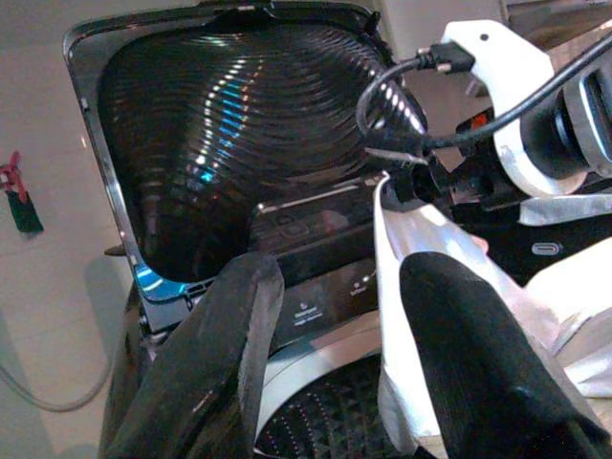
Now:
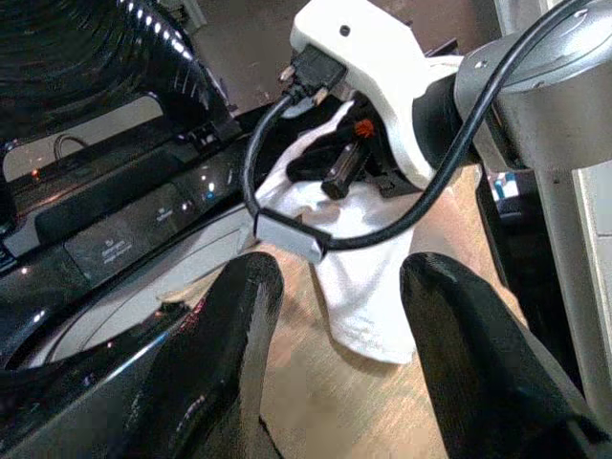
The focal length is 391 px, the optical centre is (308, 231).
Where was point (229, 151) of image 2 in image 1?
hidden
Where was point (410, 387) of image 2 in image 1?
out of view
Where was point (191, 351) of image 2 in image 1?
on the gripper
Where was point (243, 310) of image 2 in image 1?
on the gripper
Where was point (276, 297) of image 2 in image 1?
on the gripper
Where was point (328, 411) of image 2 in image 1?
out of view
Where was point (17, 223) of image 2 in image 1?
hidden
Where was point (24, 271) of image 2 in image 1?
hidden
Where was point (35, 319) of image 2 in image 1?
hidden
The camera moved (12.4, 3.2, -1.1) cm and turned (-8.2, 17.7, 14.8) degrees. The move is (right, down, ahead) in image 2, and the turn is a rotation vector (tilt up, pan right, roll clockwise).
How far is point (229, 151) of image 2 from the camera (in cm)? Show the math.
Same point in image 1: hidden, so can't triangulate
Depth by eye: about 66.9 cm
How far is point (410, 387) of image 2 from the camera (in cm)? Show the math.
Same point in image 1: out of view, so can't triangulate
Depth by eye: about 28.0 cm
